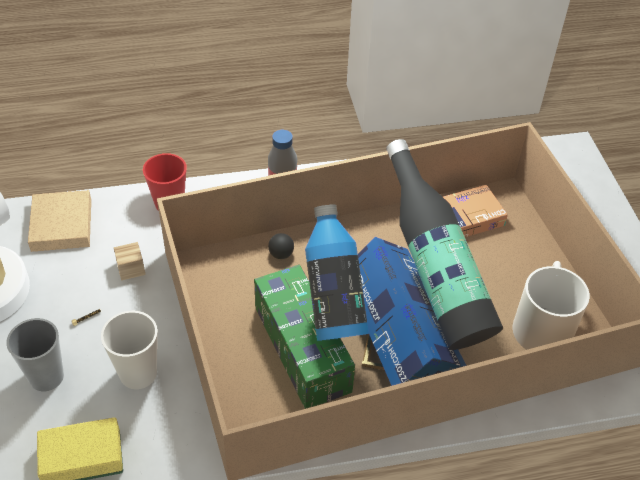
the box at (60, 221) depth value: 1.4m.
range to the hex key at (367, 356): 1.3m.
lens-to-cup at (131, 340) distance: 1.2m.
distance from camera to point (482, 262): 1.4m.
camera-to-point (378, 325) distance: 1.2m.
